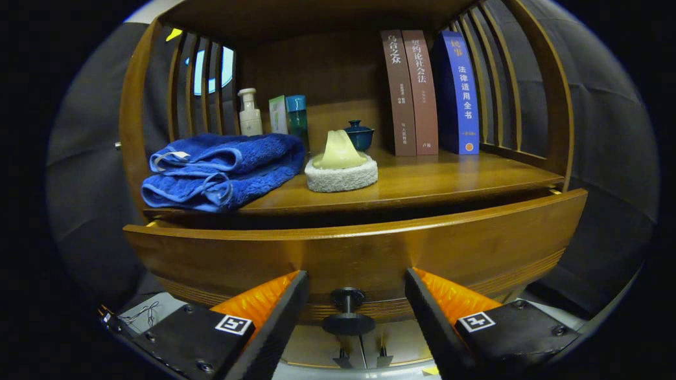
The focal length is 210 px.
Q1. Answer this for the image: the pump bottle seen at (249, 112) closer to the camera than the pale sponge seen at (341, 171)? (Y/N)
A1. N

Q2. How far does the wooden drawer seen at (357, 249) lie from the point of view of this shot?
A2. 12.4cm

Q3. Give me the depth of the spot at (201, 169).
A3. 18.0cm

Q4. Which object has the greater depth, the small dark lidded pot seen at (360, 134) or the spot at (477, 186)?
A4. the small dark lidded pot seen at (360, 134)

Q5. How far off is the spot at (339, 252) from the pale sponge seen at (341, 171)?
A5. 8.7cm

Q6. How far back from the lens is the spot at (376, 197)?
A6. 16.9cm

